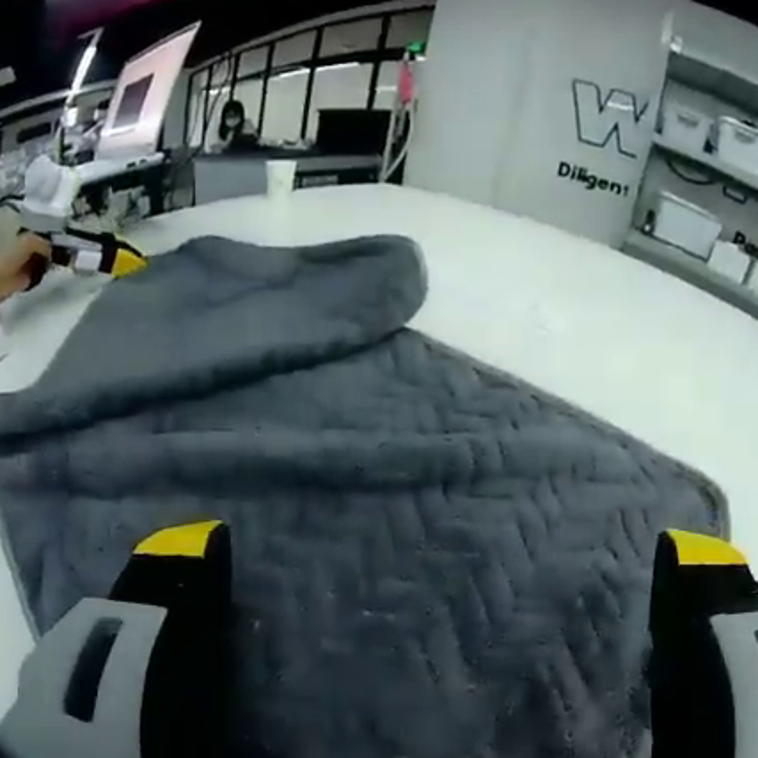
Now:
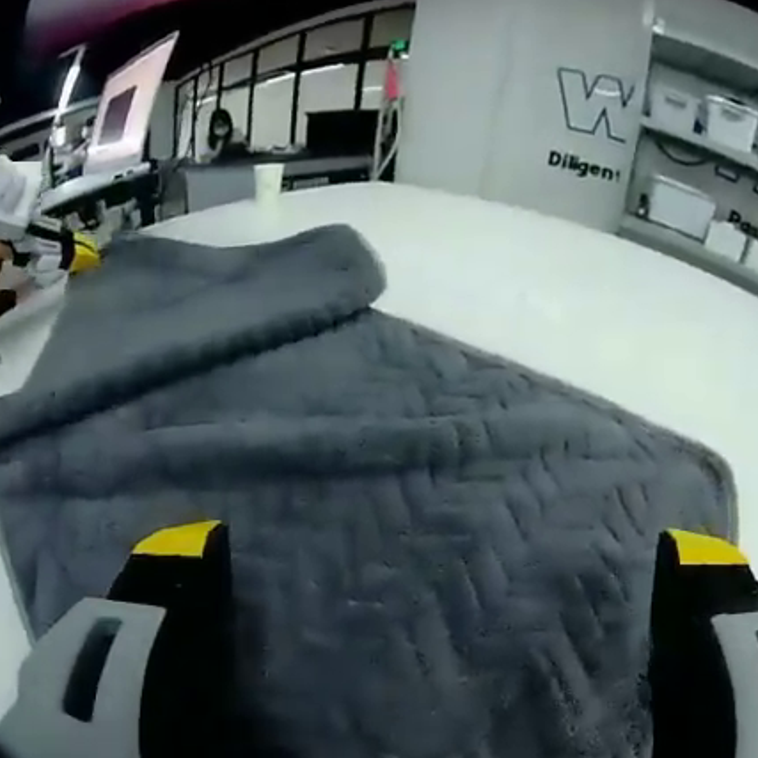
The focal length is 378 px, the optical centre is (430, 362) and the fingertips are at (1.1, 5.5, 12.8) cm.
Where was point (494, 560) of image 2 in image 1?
[502, 576]
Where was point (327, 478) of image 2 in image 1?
[346, 492]
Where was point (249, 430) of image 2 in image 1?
[266, 440]
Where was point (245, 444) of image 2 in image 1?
[263, 454]
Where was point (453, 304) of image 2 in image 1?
[466, 318]
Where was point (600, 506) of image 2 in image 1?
[603, 529]
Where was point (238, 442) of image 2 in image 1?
[255, 452]
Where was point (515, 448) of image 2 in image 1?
[526, 469]
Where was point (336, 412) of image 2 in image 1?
[352, 426]
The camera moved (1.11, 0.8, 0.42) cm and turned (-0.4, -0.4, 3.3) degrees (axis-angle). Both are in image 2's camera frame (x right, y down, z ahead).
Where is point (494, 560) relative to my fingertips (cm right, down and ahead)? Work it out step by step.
In image 1: (502, 576)
Lens distortion: too large to triangulate
Estimated depth ≈ 13.6 cm
Right of the camera ≈ 2.6 cm
Down from the camera ≈ 8.0 cm
Offset = (right, down, depth) - fingertips = (2.6, 8.0, 13.6) - (1.1, 5.5, 12.8) = (1.5, 2.5, 0.8) cm
Would the fingertips close on that exact spot? no
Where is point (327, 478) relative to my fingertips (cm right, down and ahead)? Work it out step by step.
In image 1: (346, 492)
Lens distortion: small
With the camera's turn undone = (346, 492) rotated by (0.4, 0.4, -3.3) degrees = (356, 493)
Parallax in x = 356 - 327 = 29 px
Pixels from centre = 356 - 430 = -74 px
Depth = (focal length · move right - pixels from centre · move ahead) / parallax = (378 · 1.11 - (-74) · 0.42) / 29 = (419.58 - (-31.08)) / 29 = 450.66 / 29 = 15.5 cm
Right of the camera ≈ -4.5 cm
Down from the camera ≈ 5.1 cm
Offset = (right, down, depth) - fingertips = (-4.5, 5.1, 15.5) - (1.1, 5.5, 12.8) = (-5.6, -0.4, 2.7) cm
Would the fingertips close on that exact spot? no
